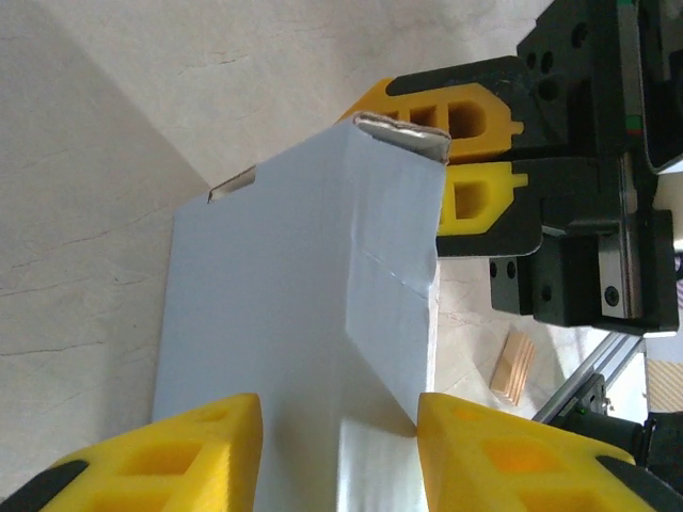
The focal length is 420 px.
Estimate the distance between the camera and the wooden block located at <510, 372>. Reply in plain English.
Its depth is about 36.7 centimetres.
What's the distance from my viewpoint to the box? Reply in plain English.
It's 10.0 centimetres away.
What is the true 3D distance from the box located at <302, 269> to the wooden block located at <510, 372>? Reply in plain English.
My estimate is 32.7 centimetres.
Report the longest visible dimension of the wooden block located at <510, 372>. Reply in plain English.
I'd say 6.3 centimetres.
